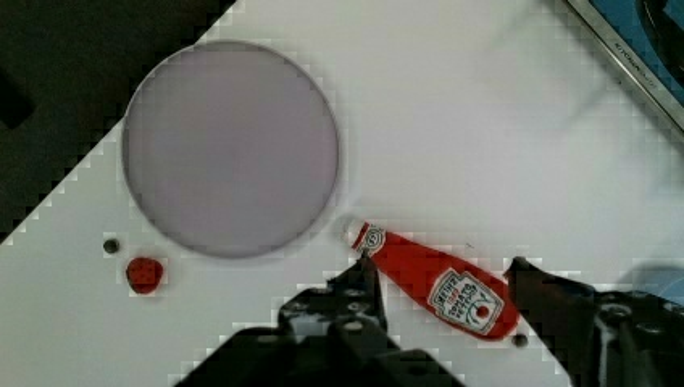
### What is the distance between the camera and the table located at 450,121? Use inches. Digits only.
22.6

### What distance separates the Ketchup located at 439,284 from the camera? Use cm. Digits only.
54.2

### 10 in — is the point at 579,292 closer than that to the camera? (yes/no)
Yes

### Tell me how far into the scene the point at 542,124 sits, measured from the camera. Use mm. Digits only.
577

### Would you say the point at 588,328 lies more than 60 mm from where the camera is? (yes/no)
Yes

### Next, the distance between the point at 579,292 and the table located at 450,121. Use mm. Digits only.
453

